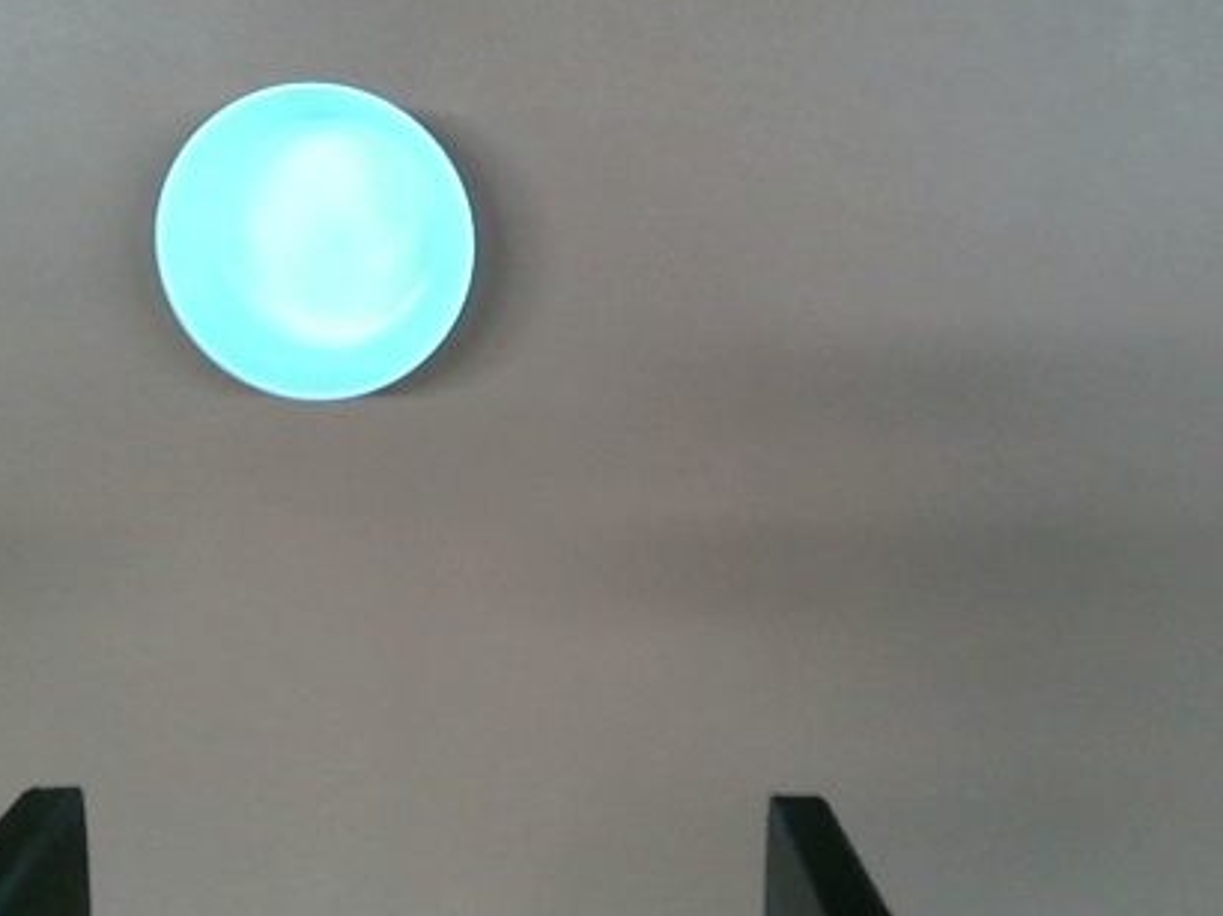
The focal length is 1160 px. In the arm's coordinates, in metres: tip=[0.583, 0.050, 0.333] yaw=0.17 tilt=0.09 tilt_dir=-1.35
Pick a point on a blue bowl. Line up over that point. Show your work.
Blue bowl: at (311, 216)
Spot straight below the gripper: (477, 383)
Offset right in the image ≈ -0.066 m
Offset up in the image ≈ 0.071 m
Image right, in the arm's axes = (cos(yaw), sin(yaw)) = (cos(0.17), sin(0.17)) = (0.986, 0.169)
Image up, in the arm's axes = (-sin(yaw), cos(yaw)) = (-0.169, 0.986)
Move = offset right · image right + offset up · image up = -0.066 · (0.986, 0.169) + 0.071 · (-0.169, 0.986) = (-0.077, 0.059) m
Goal = tip + move = (0.583, 0.050) + (-0.077, 0.059) = (0.506, 0.109) m
Distance to move = √((-0.077)² + 0.059²) = 0.097 m
Lined up already (within 0.02 m)? 0.097 ≥ 0.02, so no
